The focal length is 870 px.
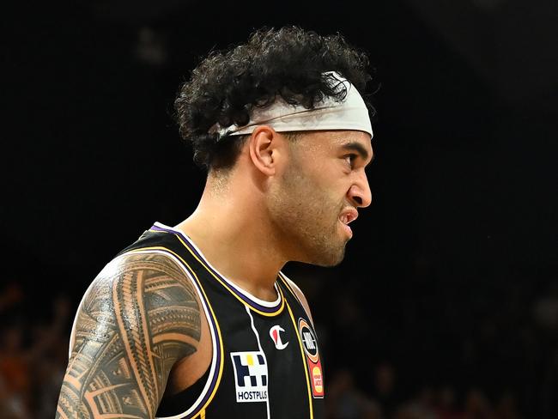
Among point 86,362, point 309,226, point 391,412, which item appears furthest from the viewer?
point 391,412

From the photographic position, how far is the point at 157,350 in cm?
174

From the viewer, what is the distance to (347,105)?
7.18 ft

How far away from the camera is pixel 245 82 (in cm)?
220

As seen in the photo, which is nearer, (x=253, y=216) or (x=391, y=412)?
(x=253, y=216)

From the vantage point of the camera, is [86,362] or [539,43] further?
[539,43]

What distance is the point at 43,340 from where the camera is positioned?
5613 millimetres

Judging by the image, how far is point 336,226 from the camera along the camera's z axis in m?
2.14

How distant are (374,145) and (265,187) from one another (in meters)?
6.31

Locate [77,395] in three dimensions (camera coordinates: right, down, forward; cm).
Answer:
(-39, 36, 170)

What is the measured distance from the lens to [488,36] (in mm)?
7980

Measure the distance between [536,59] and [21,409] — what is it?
17.7 ft

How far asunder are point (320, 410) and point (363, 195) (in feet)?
1.83

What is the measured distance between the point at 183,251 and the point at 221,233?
129mm

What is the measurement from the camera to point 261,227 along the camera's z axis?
2127 millimetres

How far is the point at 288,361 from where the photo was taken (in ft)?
6.94

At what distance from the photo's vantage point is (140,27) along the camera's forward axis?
7.07 m

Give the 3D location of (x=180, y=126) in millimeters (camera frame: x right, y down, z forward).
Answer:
(-274, -231, 2414)

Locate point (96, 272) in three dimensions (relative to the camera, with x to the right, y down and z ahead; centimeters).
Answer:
(-145, 50, 689)

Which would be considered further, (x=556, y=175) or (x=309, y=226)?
(x=556, y=175)

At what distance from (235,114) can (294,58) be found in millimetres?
205

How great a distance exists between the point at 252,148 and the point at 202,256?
0.30 meters

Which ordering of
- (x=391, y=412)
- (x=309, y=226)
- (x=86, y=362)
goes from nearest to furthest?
1. (x=86, y=362)
2. (x=309, y=226)
3. (x=391, y=412)
